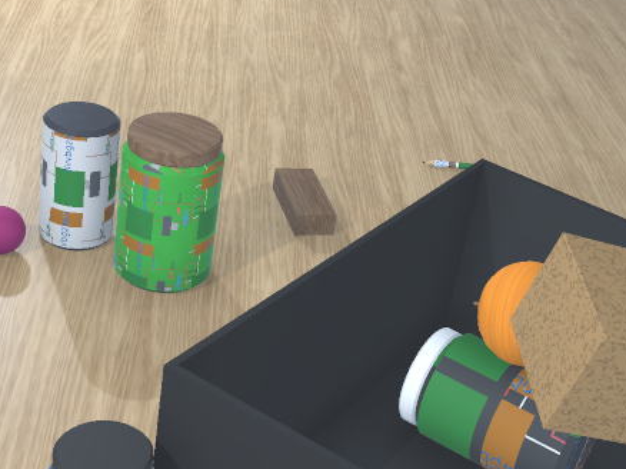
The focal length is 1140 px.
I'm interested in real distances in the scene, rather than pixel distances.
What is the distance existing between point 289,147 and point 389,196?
0.140m

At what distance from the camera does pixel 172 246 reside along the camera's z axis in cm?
99.0

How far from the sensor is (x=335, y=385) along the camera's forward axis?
869 mm

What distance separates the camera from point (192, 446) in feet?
2.191

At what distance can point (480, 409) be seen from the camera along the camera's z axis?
2.718 ft

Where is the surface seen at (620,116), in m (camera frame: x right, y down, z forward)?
(0.423, -0.162, 1.544)

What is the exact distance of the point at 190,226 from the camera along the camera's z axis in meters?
0.986

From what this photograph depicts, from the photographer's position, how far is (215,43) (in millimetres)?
1544

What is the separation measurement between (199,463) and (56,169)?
1.394ft

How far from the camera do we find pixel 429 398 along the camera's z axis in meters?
0.847

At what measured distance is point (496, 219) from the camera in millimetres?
963

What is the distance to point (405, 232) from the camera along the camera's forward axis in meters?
0.864

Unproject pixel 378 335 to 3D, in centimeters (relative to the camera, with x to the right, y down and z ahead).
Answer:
(5.1, 7.9, 90.3)

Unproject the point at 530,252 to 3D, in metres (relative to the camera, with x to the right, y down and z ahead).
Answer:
(0.184, 0.015, 0.955)
